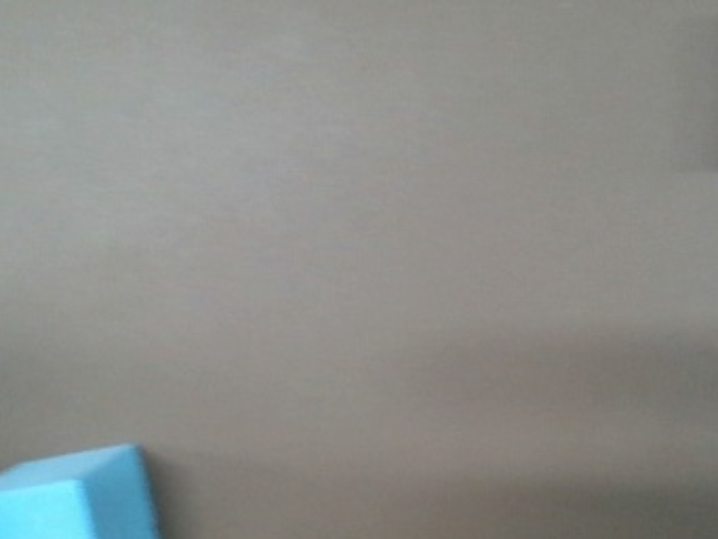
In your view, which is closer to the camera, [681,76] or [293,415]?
[681,76]

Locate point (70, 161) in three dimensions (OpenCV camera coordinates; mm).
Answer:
(-135, -50, 381)

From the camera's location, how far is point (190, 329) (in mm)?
377

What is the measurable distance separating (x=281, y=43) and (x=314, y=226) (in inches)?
3.21

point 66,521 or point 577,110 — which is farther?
point 577,110

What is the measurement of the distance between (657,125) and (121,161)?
0.236 m

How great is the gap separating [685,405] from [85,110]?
0.979ft

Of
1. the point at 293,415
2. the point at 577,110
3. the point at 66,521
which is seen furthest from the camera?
the point at 293,415

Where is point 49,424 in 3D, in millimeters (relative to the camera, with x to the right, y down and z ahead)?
(-151, 76, 390)

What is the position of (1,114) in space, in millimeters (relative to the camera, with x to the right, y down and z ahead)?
(-169, -73, 384)

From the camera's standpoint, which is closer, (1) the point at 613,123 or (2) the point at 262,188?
(1) the point at 613,123

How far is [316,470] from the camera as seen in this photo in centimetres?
37.2

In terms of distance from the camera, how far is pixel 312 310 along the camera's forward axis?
0.368 metres

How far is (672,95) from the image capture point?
342 millimetres

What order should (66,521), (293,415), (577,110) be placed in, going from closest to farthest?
1. (66,521)
2. (577,110)
3. (293,415)

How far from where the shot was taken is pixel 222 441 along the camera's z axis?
0.378 meters

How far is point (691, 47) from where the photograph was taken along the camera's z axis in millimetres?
340

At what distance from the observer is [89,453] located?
14.86 inches

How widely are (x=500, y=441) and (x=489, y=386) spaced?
2.5 cm

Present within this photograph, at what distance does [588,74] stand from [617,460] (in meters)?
0.165

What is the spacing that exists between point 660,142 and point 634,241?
0.042 metres

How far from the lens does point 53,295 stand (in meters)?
0.386

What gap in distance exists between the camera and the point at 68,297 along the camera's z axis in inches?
15.15
